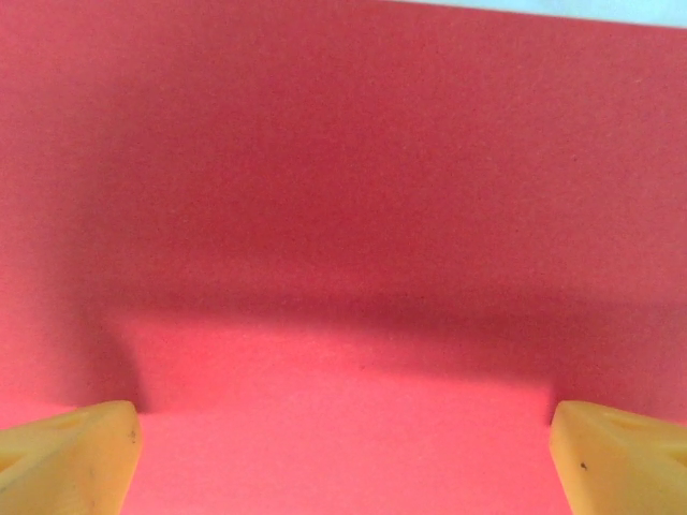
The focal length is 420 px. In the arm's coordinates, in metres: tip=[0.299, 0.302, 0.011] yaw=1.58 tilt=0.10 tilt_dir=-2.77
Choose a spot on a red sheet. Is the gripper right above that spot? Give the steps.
Red sheet: at (344, 215)
Spot straight below the gripper: (347, 408)
Gap right in the image ≈ -0.001 m
Gap up in the image ≈ 0.046 m
Image right, in the arm's axes = (cos(yaw), sin(yaw)) = (cos(1.58), sin(1.58)) = (-0.009, 1.000)
Image up, in the arm's axes = (-sin(yaw), cos(yaw)) = (-1.000, -0.009)
Move = gap right * image right + gap up * image up = -0.001 * (-0.009, 1.000) + 0.046 * (-1.000, -0.009) = (-0.046, -0.001) m
New position = tip + move = (0.299, 0.302) + (-0.046, -0.001) = (0.253, 0.301) m
Length of the move = sqrt((-0.046)^2 + (-0.001)^2) = 0.046 m
Lined up (within 0.02 m)? 0.046 >= 0.02, so no
